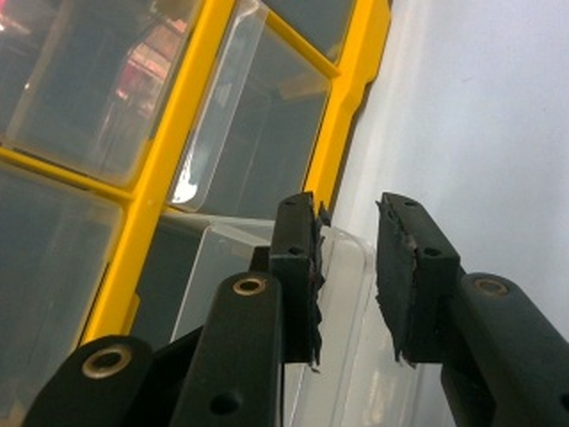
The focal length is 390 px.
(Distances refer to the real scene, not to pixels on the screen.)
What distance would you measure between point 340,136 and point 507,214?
4.44 inches

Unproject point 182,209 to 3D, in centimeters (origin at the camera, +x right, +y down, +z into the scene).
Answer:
(-4.7, -0.2, 18.2)

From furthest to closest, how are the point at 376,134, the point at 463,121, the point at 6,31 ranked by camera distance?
the point at 376,134 > the point at 463,121 > the point at 6,31

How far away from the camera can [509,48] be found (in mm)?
193

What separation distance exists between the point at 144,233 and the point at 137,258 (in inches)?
0.44

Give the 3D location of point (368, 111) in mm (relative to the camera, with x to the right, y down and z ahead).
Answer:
(57, -68, 255)

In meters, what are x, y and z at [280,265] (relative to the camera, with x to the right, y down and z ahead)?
(-0.001, 0.010, 0.075)

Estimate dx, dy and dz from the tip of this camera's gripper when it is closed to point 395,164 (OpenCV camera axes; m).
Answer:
(0.048, -0.036, 0.111)

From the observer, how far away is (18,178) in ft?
0.487

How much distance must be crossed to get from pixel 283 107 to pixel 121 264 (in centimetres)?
12.3

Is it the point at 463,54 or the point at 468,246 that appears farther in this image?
the point at 463,54

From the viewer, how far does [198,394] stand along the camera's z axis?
0.050m

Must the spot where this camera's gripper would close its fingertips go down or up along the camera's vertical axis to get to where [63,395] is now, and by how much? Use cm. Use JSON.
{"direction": "down", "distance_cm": 1.7}

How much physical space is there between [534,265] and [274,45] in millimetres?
174

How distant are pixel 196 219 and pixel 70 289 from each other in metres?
0.057

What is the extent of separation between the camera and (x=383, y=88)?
0.252 m

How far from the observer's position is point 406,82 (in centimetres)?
23.8

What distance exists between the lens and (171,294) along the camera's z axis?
186mm

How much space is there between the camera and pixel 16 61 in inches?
5.75

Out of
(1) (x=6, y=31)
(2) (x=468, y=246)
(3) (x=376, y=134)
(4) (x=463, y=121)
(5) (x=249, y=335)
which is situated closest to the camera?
(5) (x=249, y=335)

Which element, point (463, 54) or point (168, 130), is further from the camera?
point (463, 54)

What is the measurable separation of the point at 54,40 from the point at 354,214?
168 mm

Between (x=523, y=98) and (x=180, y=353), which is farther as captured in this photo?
(x=523, y=98)

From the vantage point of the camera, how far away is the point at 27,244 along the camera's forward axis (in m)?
0.152

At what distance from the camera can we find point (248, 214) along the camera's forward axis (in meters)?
0.212

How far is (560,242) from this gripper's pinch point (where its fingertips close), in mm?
102

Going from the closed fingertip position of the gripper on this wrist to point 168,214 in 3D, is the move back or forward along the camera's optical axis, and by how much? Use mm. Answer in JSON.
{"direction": "forward", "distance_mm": 66}
